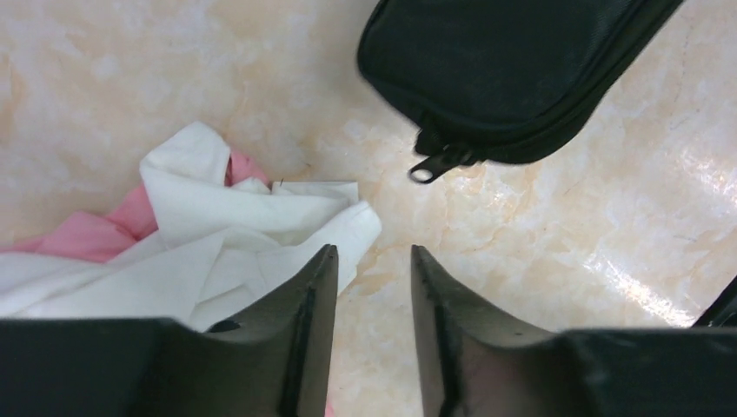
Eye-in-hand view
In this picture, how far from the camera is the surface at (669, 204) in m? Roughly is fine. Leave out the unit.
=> 0.28
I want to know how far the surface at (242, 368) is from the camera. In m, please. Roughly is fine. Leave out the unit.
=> 0.05
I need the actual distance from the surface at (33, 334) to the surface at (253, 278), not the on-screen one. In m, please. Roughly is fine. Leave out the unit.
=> 0.20
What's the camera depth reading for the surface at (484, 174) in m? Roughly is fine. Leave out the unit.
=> 0.27
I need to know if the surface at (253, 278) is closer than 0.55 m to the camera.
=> Yes.
